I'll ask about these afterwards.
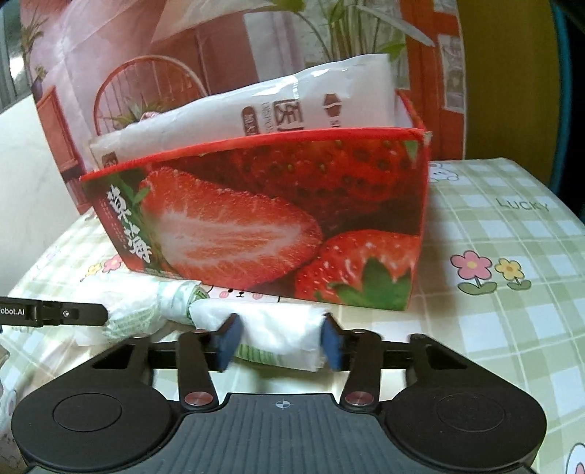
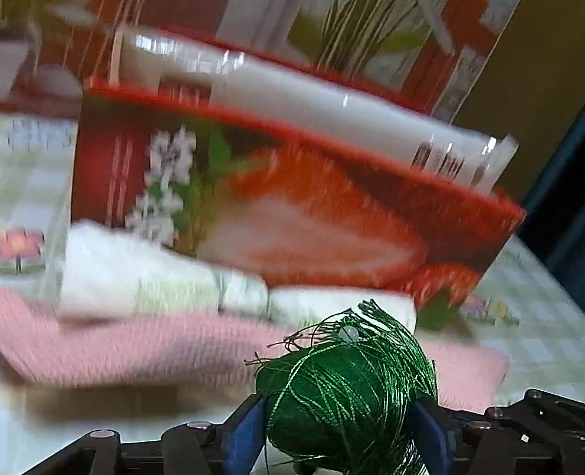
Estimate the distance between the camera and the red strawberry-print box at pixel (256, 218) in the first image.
roughly 17.3 centimetres
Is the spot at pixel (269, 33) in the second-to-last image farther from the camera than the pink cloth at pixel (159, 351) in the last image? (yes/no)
yes
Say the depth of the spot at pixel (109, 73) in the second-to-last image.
roughly 47.6 centimetres
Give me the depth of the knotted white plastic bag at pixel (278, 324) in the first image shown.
roughly 13.2 centimetres
